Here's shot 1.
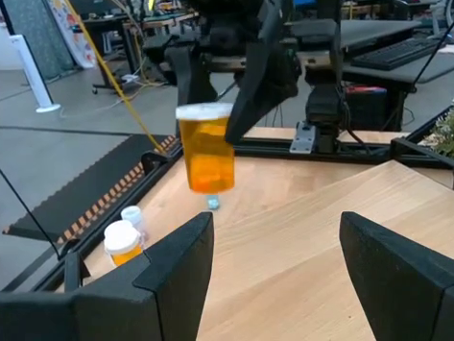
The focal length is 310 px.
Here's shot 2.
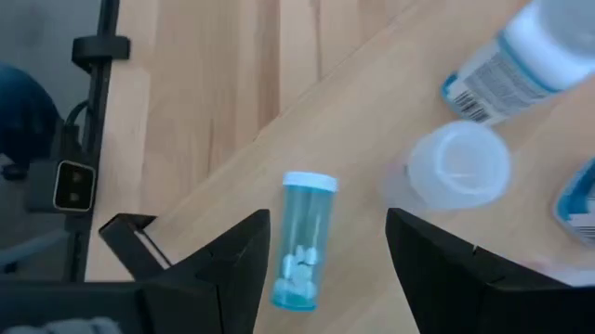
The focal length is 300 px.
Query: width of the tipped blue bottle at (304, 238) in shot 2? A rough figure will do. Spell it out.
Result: two centimetres
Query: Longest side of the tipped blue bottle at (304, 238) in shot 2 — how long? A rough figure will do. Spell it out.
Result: six centimetres
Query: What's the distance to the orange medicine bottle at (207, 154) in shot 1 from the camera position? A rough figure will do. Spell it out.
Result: twenty-four centimetres
